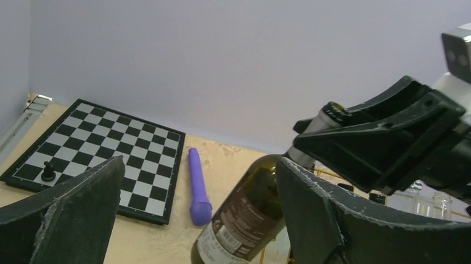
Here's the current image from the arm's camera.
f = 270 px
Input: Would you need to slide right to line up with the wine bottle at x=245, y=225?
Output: yes
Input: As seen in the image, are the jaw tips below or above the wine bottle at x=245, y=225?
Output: above
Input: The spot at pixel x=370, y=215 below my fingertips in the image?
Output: yes
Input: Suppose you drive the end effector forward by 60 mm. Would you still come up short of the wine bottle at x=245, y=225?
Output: no
